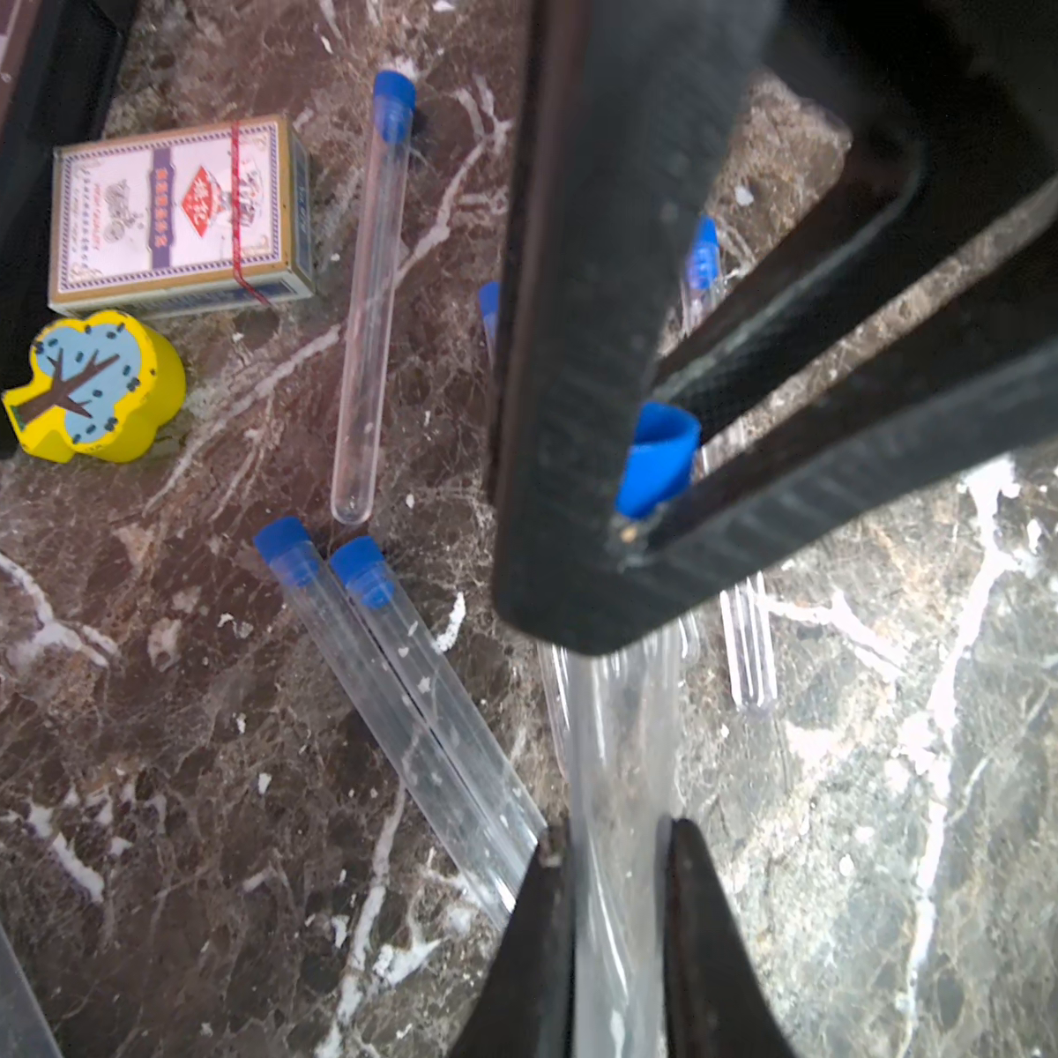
Query: The yellow tree block — how wide is it in reality in millimetres? A rough figure will do.
Result: 50 millimeters
Query: What is the Euclidean distance between the blue stopper at (395, 90) and the yellow tree block at (107, 391) in millimetres? A rough figure will do.
Result: 146 millimeters
Query: Need depth of the yellow tree block from the camera. Give it in millimetres. A rough figure will do.
Result: 209 millimeters
